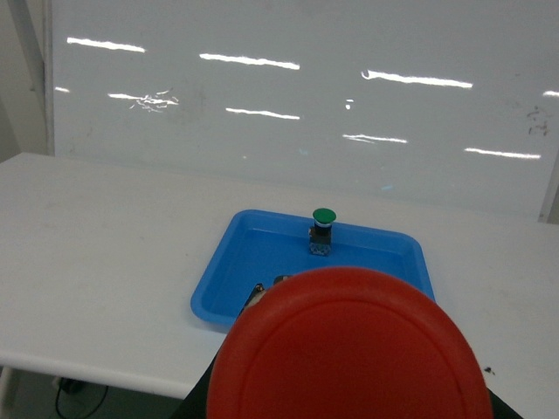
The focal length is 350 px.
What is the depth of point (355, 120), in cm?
77.0
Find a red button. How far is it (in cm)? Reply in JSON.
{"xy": [348, 348], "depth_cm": 7.1}
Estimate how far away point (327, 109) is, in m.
0.77
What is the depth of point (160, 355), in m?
0.42
